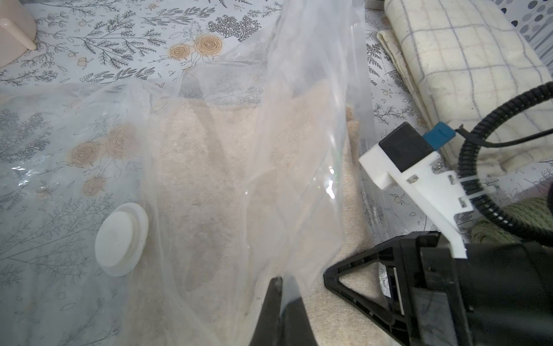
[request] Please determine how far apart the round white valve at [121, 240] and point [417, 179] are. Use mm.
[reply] 257
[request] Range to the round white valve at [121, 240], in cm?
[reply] 18.0
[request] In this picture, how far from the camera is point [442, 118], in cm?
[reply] 25.6
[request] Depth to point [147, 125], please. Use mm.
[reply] 237
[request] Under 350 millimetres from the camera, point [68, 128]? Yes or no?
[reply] Yes.
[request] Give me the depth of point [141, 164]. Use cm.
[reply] 22.2
